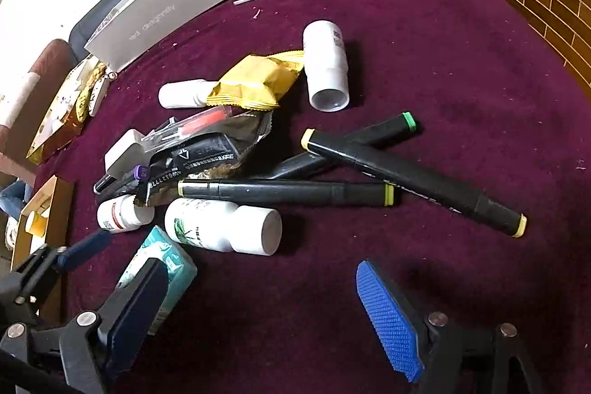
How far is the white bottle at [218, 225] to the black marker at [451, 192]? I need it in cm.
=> 13
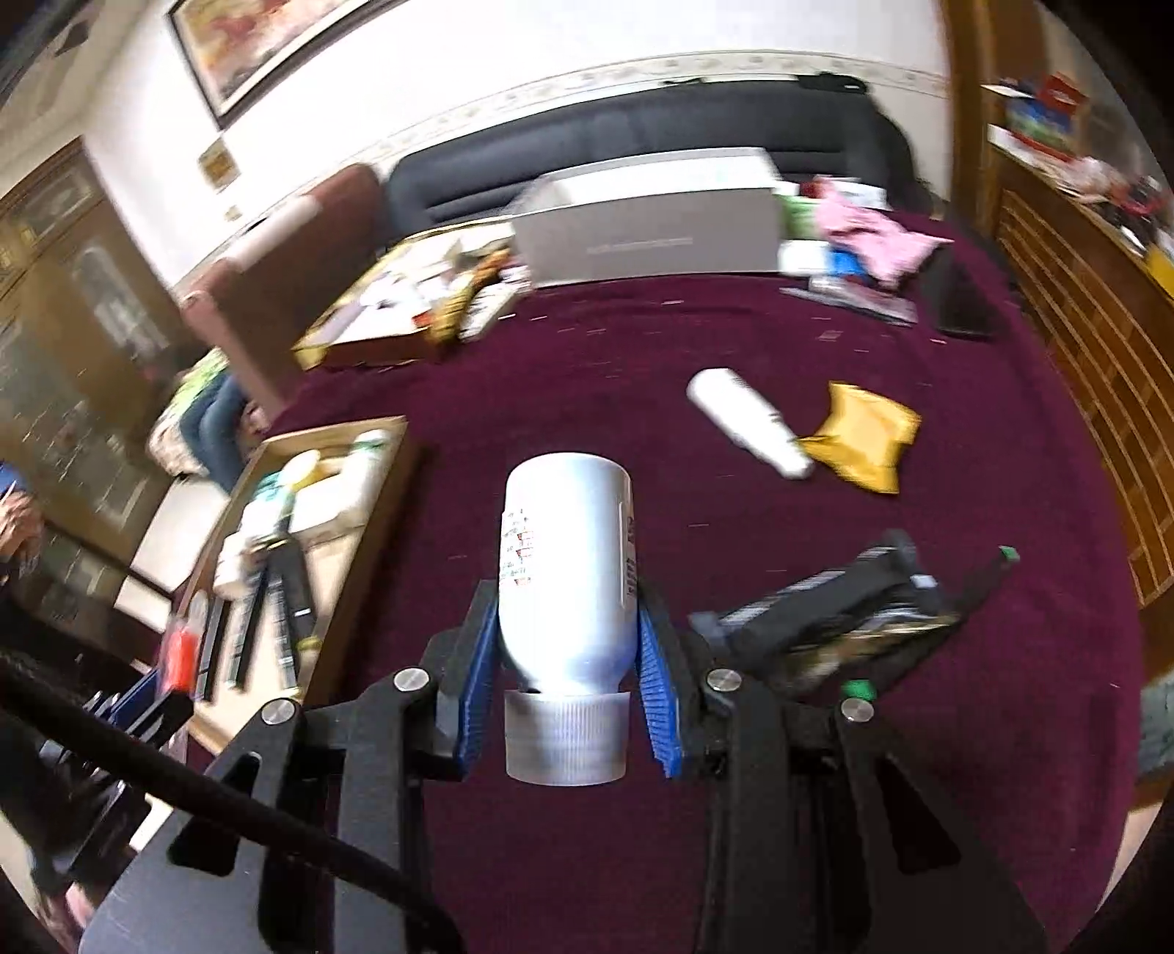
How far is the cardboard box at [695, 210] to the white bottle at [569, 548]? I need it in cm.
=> 40
